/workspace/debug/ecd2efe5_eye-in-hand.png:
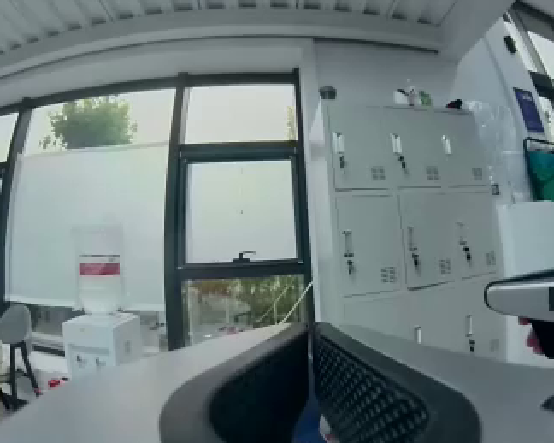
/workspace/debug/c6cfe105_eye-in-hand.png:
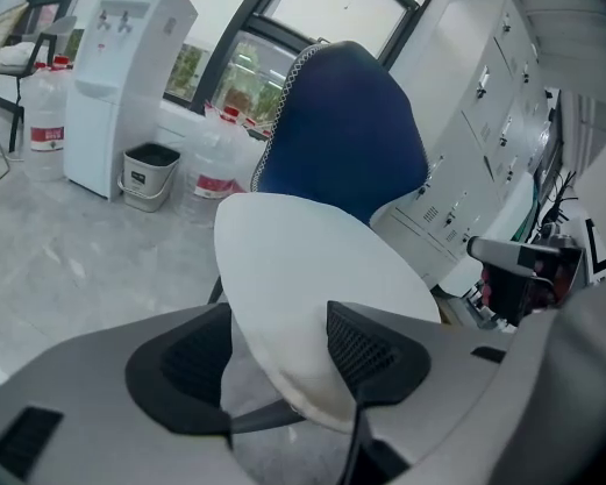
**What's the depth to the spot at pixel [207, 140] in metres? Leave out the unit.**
0.56

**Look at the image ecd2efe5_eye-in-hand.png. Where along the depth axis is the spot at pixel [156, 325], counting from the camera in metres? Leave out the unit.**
1.85

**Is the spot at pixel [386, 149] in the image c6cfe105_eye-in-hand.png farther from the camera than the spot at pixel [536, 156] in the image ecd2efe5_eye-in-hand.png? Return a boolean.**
False

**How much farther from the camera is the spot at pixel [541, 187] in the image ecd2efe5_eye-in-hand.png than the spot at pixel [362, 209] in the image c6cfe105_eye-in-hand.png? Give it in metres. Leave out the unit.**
0.82

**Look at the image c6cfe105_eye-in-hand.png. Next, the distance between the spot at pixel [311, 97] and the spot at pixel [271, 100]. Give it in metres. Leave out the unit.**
1.00

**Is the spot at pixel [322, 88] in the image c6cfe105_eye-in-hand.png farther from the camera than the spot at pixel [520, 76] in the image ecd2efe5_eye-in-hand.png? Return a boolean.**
False

